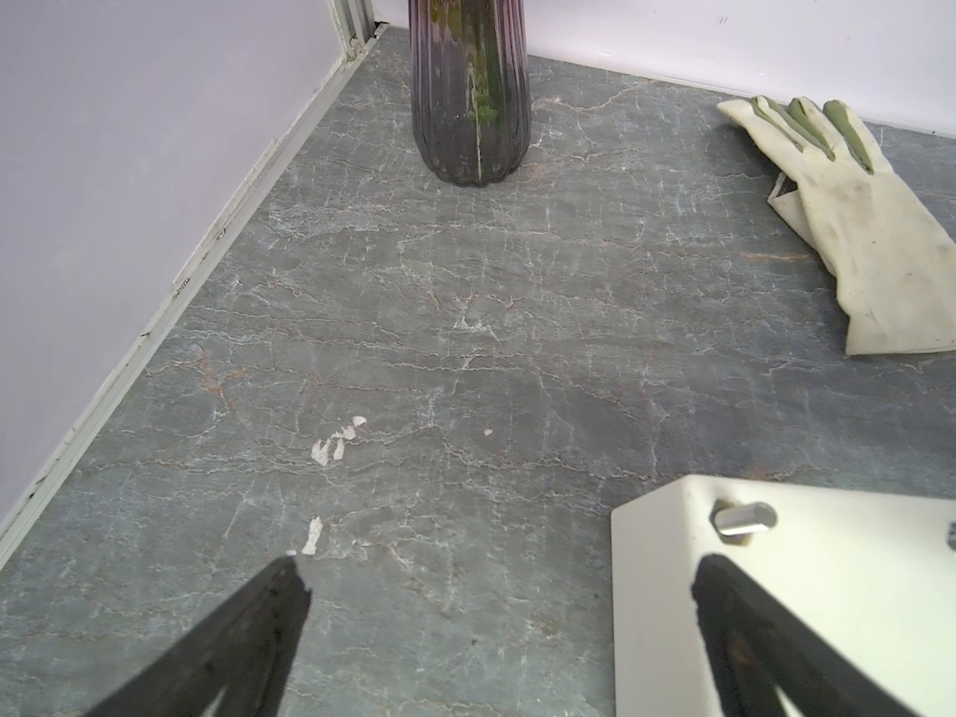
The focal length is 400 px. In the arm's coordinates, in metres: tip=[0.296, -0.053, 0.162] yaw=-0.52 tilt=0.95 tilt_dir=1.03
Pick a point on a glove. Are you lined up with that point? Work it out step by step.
Glove: at (916, 300)
Spot straight below the gripper: (482, 579)
Gap right in the picture ≈ 0.322 m
Gap up in the picture ≈ 0.170 m
Picture right, in the arm's axes = (cos(yaw), sin(yaw)) = (cos(-0.52), sin(-0.52)) = (0.868, -0.497)
Picture up, in the arm's axes = (-sin(yaw), cos(yaw)) = (0.497, 0.868)
Move = gap right × picture right + gap up × picture up = 0.322 × (0.868, -0.497) + 0.170 × (0.497, 0.868) = (0.364, -0.012) m
New position = tip + move = (0.296, -0.053) + (0.364, -0.012) = (0.660, -0.065) m
Distance to move = √(0.364² + (-0.012)²) = 0.364 m
Lined up (within 0.02 m)? 0.364 ≥ 0.02, so no
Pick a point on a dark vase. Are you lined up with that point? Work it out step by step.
Dark vase: at (466, 36)
Spot straight below the gripper: (482, 579)
Gap right in the picture ≈ -0.013 m
Gap up in the picture ≈ 0.310 m
Picture right, in the arm's axes = (cos(yaw), sin(yaw)) = (cos(-0.52), sin(-0.52)) = (0.868, -0.497)
Picture up, in the arm's axes = (-sin(yaw), cos(yaw)) = (0.497, 0.868)
Move = gap right × picture right + gap up × picture up = -0.013 × (0.868, -0.497) + 0.310 × (0.497, 0.868) = (0.143, 0.276) m
New position = tip + move = (0.296, -0.053) + (0.143, 0.276) = (0.439, 0.223) m
Distance to move = √(0.143² + 0.276²) = 0.311 m
Lined up (within 0.02 m)? 0.311 ≥ 0.02, so no
